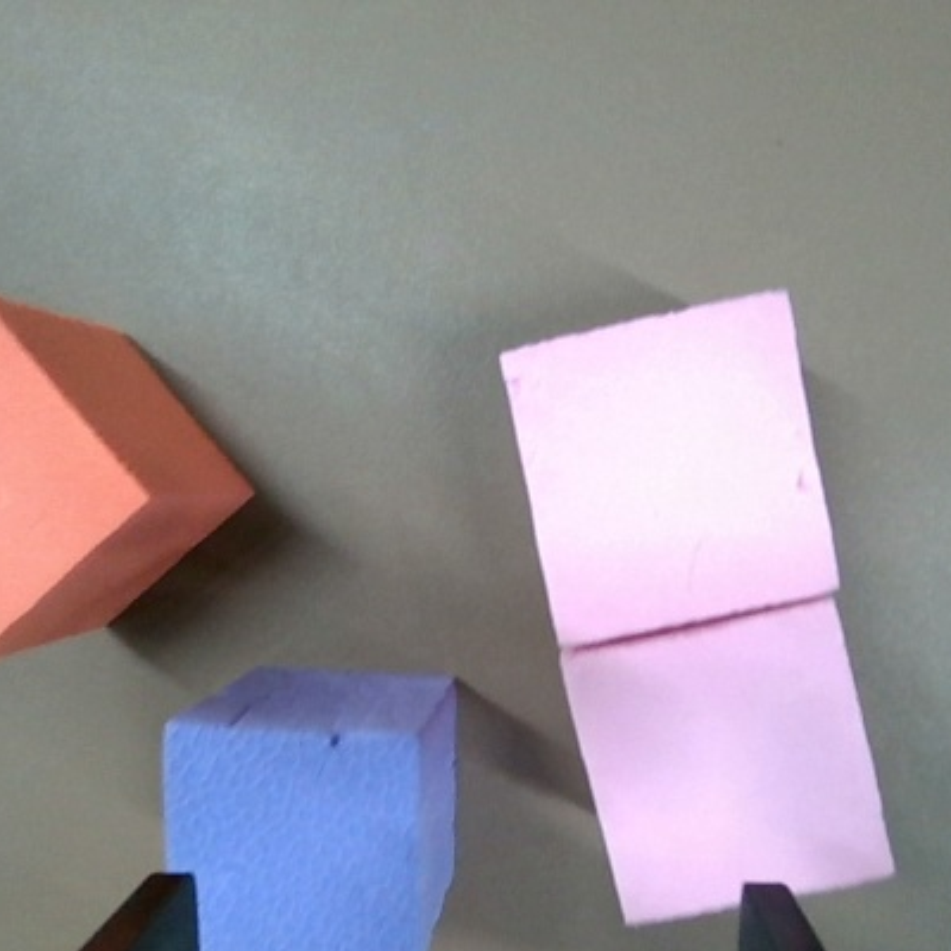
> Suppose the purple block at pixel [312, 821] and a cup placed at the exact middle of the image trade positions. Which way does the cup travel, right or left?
Left
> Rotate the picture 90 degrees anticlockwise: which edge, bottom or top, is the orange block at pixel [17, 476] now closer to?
Bottom
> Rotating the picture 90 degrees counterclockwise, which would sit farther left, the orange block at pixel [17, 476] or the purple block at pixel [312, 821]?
The orange block
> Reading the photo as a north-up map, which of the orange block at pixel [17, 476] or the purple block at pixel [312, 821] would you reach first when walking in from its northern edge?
The orange block
